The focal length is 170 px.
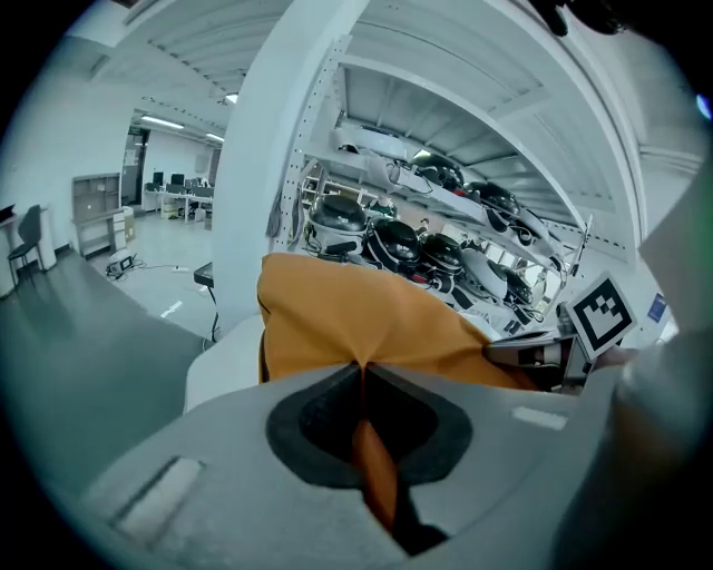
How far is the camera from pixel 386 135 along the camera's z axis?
53.9cm

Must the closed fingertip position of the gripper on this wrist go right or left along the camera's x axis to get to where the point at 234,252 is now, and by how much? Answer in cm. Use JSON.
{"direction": "left", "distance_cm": 48.1}

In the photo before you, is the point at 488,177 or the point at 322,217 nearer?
the point at 322,217

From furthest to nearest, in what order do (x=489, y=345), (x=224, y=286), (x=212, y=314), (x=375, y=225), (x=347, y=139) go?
(x=212, y=314) > (x=375, y=225) > (x=224, y=286) > (x=347, y=139) > (x=489, y=345)

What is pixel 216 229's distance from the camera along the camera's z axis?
0.51m

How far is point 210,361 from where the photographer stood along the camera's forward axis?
0.44 m

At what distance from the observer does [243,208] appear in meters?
0.49

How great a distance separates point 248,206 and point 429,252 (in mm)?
860

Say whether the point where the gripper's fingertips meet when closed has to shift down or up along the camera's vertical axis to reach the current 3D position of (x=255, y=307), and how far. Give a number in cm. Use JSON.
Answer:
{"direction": "down", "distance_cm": 6.2}

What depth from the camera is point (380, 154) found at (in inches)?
21.48

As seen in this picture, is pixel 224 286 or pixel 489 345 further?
pixel 224 286

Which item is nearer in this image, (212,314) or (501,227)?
(501,227)

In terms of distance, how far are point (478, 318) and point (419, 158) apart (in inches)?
63.18

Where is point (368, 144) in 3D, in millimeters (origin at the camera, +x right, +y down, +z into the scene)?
(36, -516, 527)

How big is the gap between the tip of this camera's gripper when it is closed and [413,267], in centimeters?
69.6

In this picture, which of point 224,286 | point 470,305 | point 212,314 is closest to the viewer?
point 224,286

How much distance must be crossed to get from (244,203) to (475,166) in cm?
140.3

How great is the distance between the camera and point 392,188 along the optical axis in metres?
0.53

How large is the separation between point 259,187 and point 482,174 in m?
1.45

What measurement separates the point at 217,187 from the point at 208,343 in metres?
0.99

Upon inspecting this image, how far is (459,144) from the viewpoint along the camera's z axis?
74.9 centimetres

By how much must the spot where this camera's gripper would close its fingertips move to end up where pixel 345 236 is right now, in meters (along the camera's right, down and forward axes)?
(-0.060, -0.237, 0.562)

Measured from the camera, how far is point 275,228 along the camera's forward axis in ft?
1.96

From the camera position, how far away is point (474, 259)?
906mm

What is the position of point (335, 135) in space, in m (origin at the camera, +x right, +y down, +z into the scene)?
(-0.072, -0.465, 0.432)

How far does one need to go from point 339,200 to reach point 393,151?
1.024ft

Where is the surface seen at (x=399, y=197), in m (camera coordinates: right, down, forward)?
(0.281, -0.579, 1.071)
